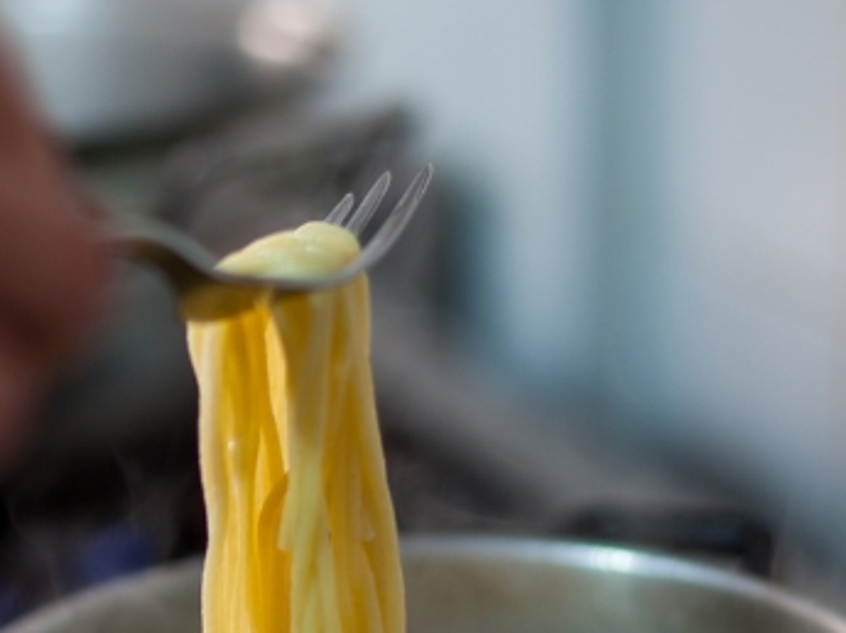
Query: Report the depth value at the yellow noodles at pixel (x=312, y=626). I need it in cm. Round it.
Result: 60 centimeters
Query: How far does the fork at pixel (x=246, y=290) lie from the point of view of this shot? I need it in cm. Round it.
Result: 56 centimeters
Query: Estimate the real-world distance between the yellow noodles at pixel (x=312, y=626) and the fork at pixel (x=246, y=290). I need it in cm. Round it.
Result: 8 centimeters
